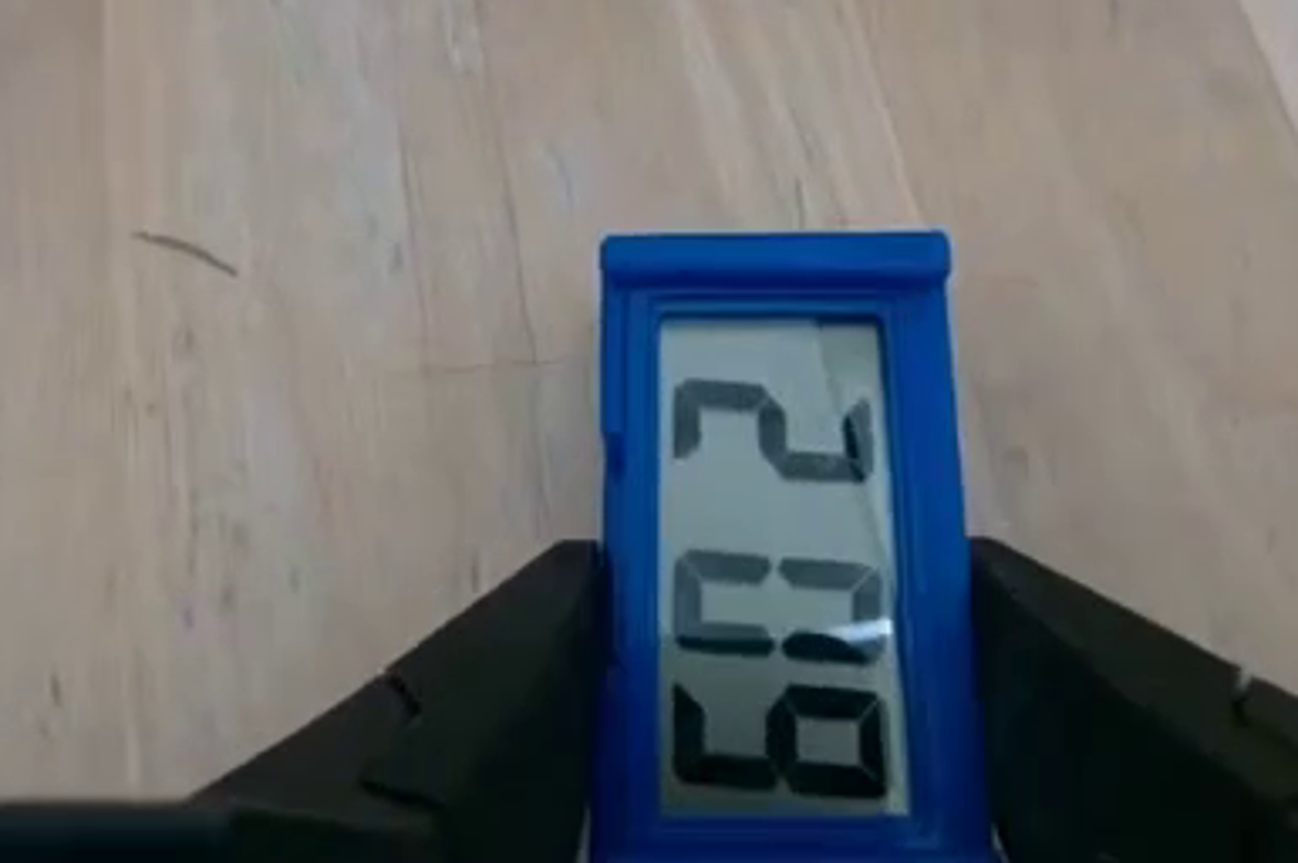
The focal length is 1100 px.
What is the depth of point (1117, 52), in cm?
13.3
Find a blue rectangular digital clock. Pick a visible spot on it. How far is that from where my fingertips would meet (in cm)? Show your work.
Where the fingertips would meet: pixel (770, 582), depth ≈ 10.9 cm
Blue rectangular digital clock: pixel (790, 726), depth ≈ 9.4 cm
Forward = object depth − fingertip depth = 9.4 − 10.9 = -1.5 cm
Right of the fingertips ≈ 0.0 cm
Down from the fingertips ≈ 1.0 cm
Distance = √(forward² + right² + down²) = √((-1.5)² + 0.0² + 1.0²) = 1.8 cm
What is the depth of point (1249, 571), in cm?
11.2
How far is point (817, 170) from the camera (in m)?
0.128
